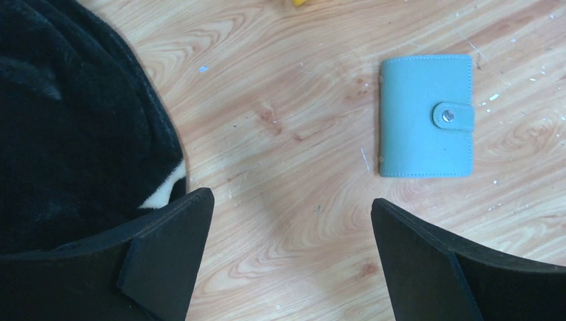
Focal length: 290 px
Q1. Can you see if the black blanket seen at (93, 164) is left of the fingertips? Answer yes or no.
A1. yes

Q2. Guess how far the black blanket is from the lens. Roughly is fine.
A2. 194 millimeters

